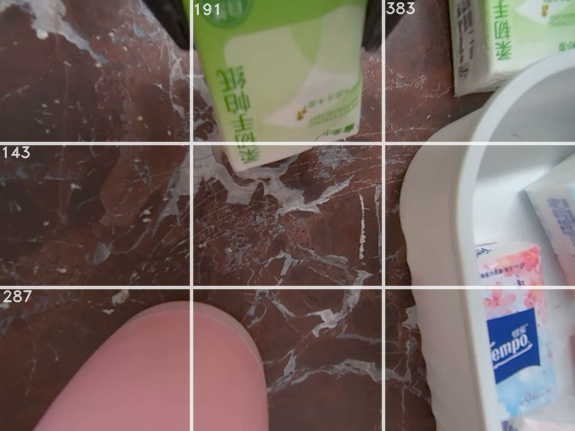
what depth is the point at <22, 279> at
Maybe 14.5 cm.

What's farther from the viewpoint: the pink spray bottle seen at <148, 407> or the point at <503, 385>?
It would be the point at <503, 385>.

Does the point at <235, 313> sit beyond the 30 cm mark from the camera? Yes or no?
no

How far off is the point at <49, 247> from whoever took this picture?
Estimated at 14.6 cm.

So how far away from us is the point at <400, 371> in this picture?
Somewhere near 17.4 cm.

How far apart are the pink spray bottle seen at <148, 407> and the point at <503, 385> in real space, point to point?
I'd say 15.4 cm.

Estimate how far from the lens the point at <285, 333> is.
16.4 cm.

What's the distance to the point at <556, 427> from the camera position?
Depth: 15.1 cm.

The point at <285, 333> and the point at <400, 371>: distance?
It comes to 6.8 cm.

